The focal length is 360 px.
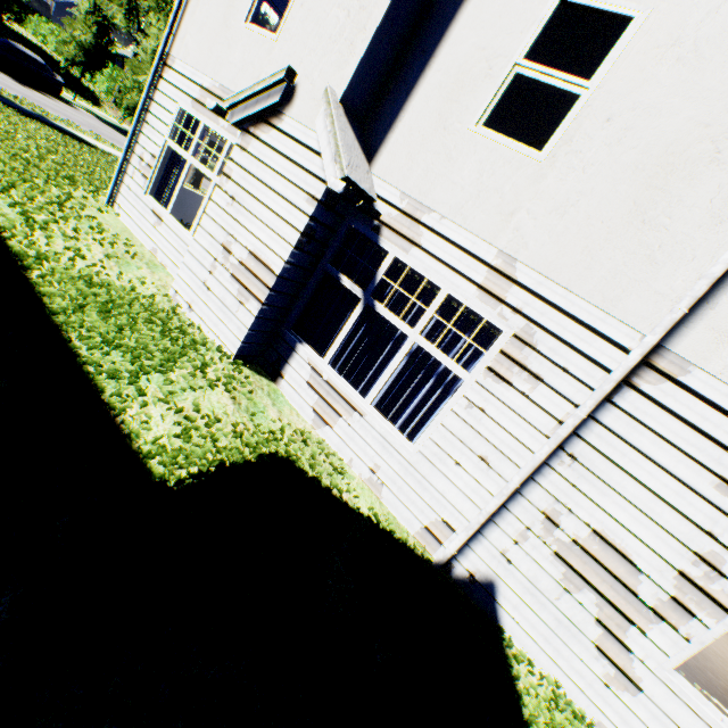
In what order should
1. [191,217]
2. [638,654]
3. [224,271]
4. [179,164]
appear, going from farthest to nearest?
[191,217], [179,164], [224,271], [638,654]

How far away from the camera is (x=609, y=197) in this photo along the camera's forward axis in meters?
3.76

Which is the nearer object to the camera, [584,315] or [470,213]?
[584,315]

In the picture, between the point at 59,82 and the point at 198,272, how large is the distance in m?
31.1

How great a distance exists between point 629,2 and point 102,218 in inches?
356

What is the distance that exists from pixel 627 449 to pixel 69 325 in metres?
6.13

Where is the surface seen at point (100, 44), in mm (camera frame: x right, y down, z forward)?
(-18515, -22435, 25594)

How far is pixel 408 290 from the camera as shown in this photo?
5211 millimetres

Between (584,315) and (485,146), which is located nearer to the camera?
(584,315)

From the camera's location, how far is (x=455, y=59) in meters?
4.55

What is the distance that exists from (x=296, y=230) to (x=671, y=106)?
4226 millimetres

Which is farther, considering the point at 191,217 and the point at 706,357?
the point at 191,217

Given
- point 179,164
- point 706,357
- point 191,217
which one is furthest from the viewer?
point 191,217

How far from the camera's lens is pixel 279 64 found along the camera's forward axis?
19.6ft

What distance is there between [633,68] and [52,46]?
65086mm

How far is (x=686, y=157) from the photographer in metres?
3.46

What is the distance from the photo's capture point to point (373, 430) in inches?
200

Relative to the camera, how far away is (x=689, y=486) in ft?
11.2

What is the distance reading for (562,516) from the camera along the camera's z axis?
3.94 meters

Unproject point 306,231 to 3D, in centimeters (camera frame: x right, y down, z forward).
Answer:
(-79, -182, 501)

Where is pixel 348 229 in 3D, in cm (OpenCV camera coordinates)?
(-23, -201, 543)

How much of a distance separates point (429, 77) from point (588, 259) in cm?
314

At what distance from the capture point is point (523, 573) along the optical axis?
412 cm
